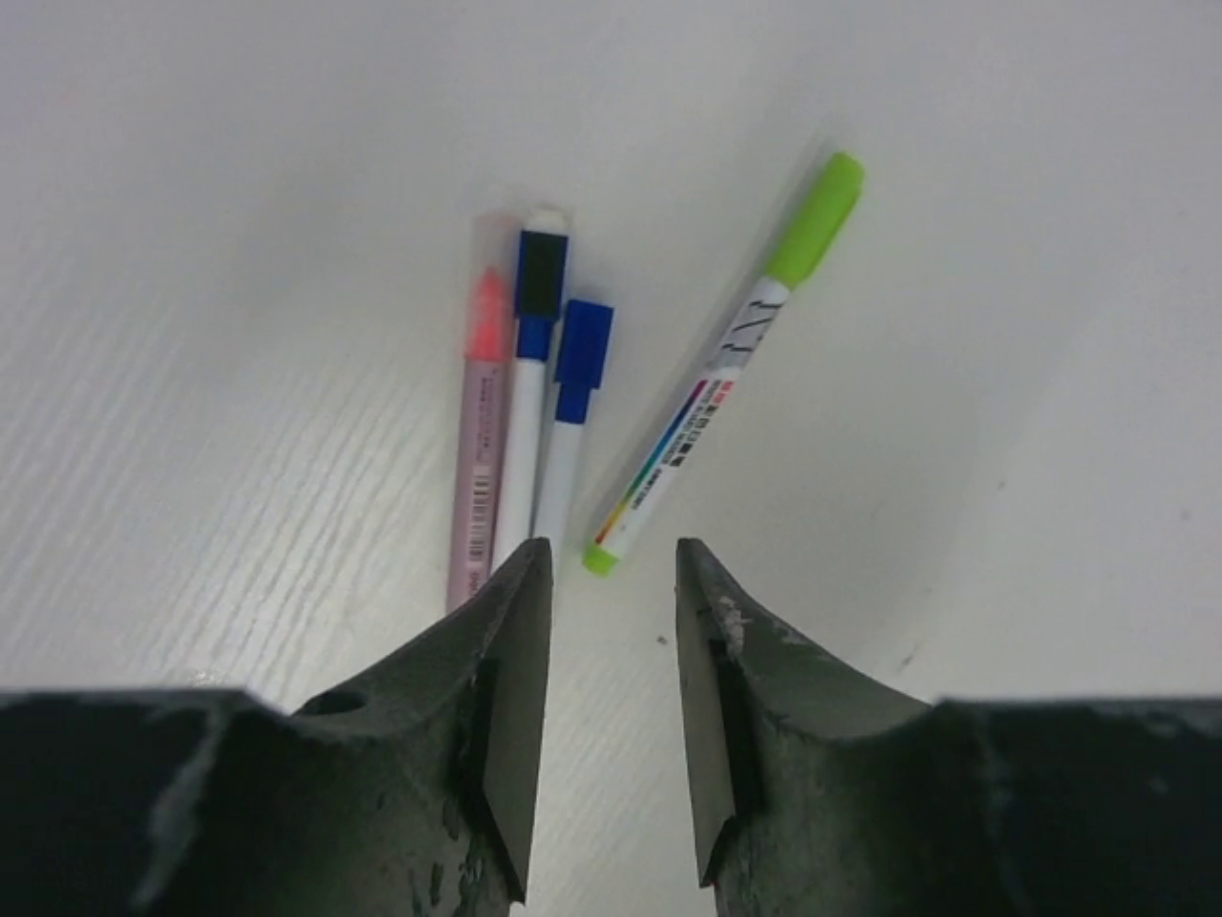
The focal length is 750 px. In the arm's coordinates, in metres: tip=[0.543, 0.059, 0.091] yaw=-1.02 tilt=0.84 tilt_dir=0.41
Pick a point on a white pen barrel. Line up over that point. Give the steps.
White pen barrel: at (516, 501)
Where the gripper would land: (577, 510)
Error right in the image ≈ -0.018 m
Error up in the image ≈ 0.004 m
Image right, in the arm's axes = (cos(yaw), sin(yaw)) = (cos(-1.02), sin(-1.02)) = (0.523, -0.852)
Image up, in the arm's axes = (-sin(yaw), cos(yaw)) = (0.852, 0.523)
Move = error right × image right + error up × image up = -0.018 × (0.523, -0.852) + 0.004 × (0.852, 0.523) = (-0.006, 0.017) m
New position = tip + move = (0.543, 0.059) + (-0.006, 0.017) = (0.537, 0.076) m
Distance to move = √((-0.006)² + 0.017²) = 0.018 m
Lined up before the move (within 0.02 m)? 0.018 < 0.02, so yes
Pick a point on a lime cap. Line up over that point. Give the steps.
Lime cap: at (833, 195)
Where the gripper would land: (577, 510)
Error right in the image ≈ 0.073 m
Error up in the image ≈ 0.090 m
Image right, in the arm's axes = (cos(yaw), sin(yaw)) = (cos(-1.02), sin(-1.02)) = (0.523, -0.852)
Image up, in the arm's axes = (-sin(yaw), cos(yaw)) = (0.852, 0.523)
Move = error right × image right + error up × image up = 0.073 × (0.523, -0.852) + 0.090 × (0.852, 0.523) = (0.115, -0.015) m
New position = tip + move = (0.543, 0.059) + (0.115, -0.015) = (0.658, 0.044) m
Distance to move = √(0.115² + (-0.015)²) = 0.116 m
Lined up before the move (within 0.02 m)? 0.116 ≥ 0.02, so no
